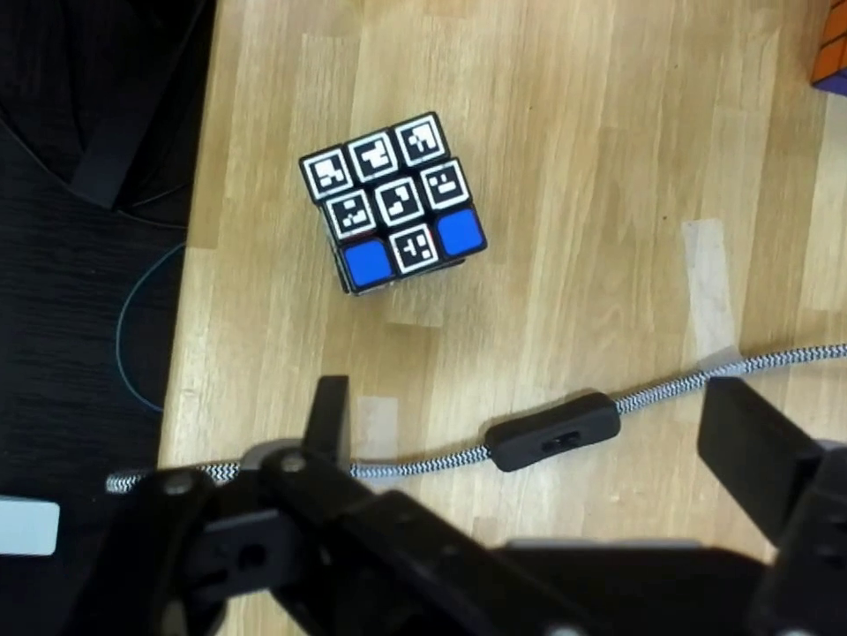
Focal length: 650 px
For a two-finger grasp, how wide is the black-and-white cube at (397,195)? About 1.6 cm.
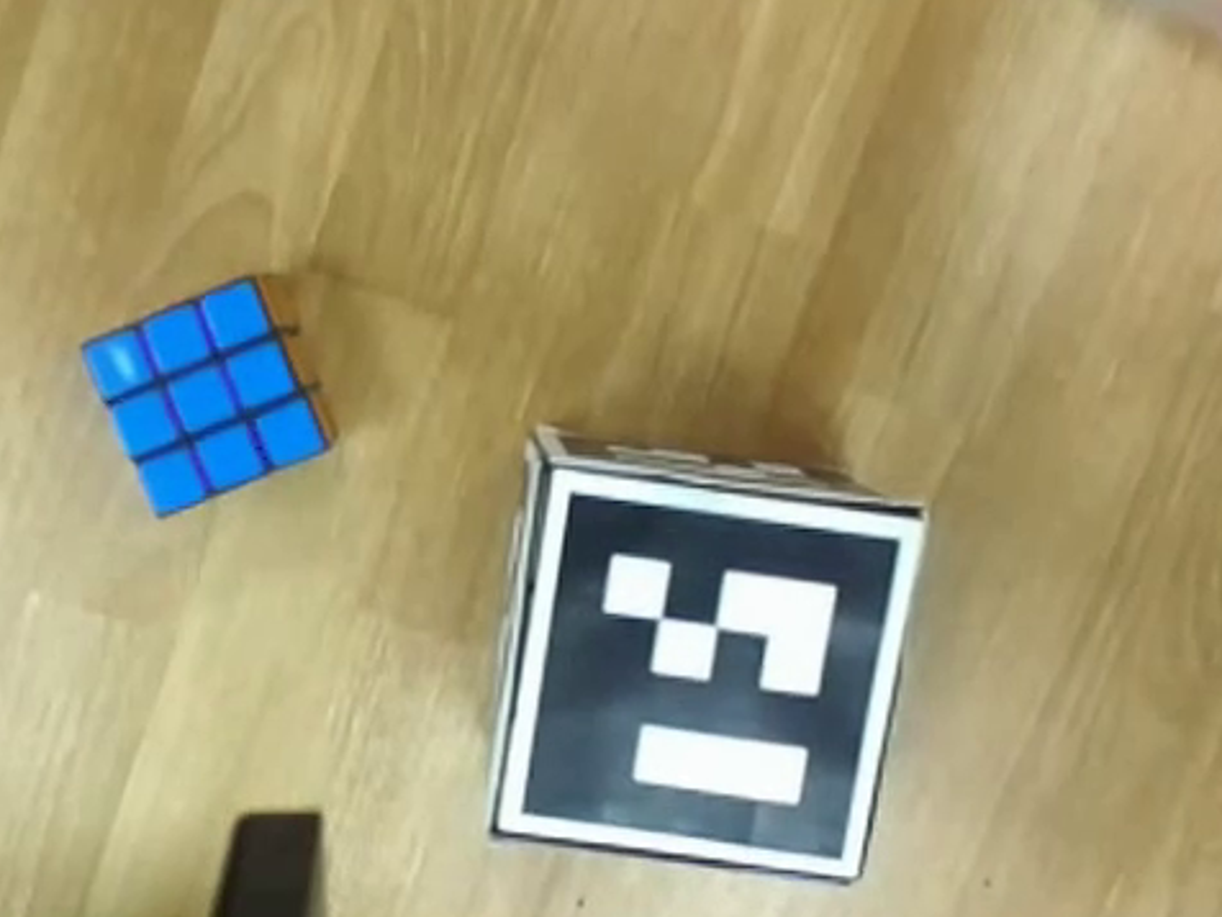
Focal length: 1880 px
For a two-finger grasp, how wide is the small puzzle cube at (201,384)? About 3.0 cm.
